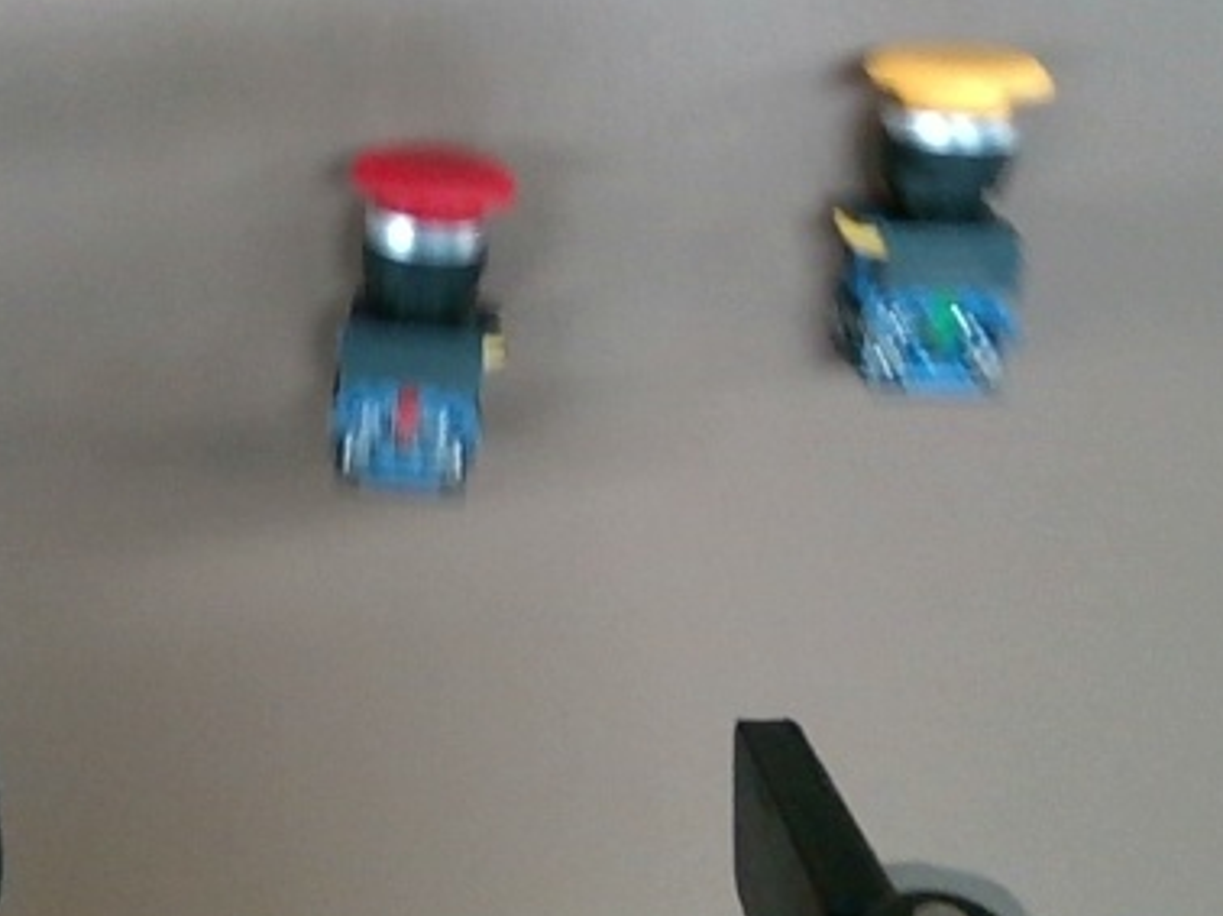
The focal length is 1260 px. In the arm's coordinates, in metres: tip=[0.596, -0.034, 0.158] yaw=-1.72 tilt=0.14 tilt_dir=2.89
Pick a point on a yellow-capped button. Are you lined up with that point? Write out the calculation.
Yellow-capped button: pixel (939, 241)
Going straight down, the gripper lands at: (402, 409)
Offset right in the image ≈ 0.120 m
Offset up in the image ≈ 0.038 m
Image right, in the arm's axes = (cos(yaw), sin(yaw)) = (cos(-1.72), sin(-1.72)) = (-0.149, -0.989)
Image up, in the arm's axes = (-sin(yaw), cos(yaw)) = (0.989, -0.149)
Move = offset right · image right + offset up · image up = 0.120 · (-0.149, -0.989) + 0.038 · (0.989, -0.149) = (0.020, -0.124) m
Target = tip + move = (0.596, -0.034) + (0.020, -0.124) = (0.616, -0.158) m
Distance to move = √(0.020² + (-0.124)²) = 0.126 m
Lined up (within 0.02 m)? 0.126 ≥ 0.02, so no
